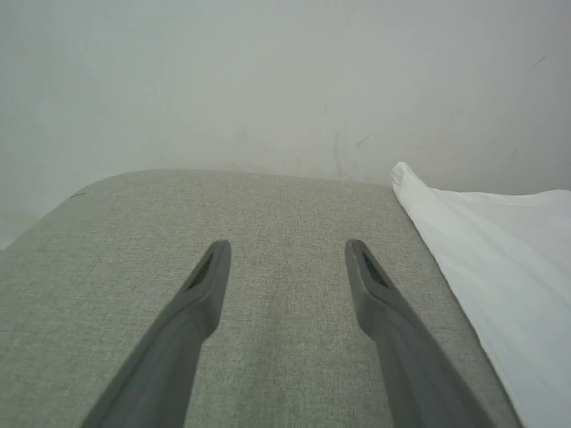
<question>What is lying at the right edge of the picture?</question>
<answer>It is a piece of white cloth or similar thin white material.</answer>
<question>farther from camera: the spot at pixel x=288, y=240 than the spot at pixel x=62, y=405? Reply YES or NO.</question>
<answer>YES</answer>
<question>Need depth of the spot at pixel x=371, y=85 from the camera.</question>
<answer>37.3 cm</answer>
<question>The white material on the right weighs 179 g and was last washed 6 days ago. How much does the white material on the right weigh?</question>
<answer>179 g</answer>
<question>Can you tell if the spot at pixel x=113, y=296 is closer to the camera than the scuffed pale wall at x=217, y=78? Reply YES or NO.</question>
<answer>YES</answer>
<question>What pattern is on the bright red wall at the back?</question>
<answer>The wall at the back isn't red; it is a plain pale grey-white with a few faint marks.</answer>
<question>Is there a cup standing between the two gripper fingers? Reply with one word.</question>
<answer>No</answer>
